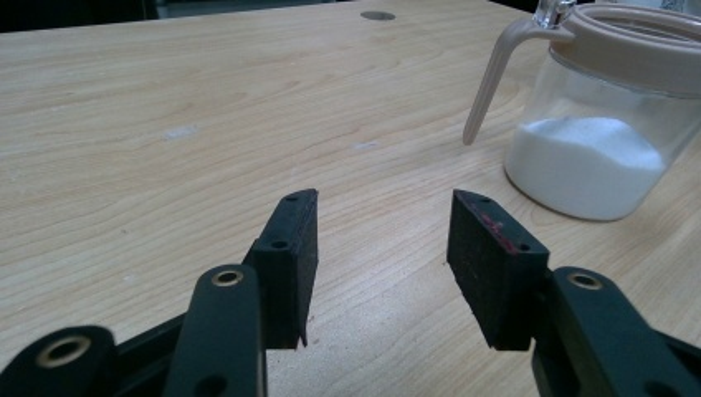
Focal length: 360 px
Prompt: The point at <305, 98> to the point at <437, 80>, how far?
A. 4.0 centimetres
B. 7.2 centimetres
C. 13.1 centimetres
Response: C. 13.1 centimetres

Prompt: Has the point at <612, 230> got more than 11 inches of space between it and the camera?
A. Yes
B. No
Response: B. No

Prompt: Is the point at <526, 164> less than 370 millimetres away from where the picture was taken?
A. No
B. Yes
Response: B. Yes

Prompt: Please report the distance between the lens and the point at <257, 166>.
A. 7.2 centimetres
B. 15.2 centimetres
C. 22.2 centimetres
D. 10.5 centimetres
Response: C. 22.2 centimetres

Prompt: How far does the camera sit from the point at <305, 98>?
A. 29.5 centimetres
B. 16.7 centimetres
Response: A. 29.5 centimetres

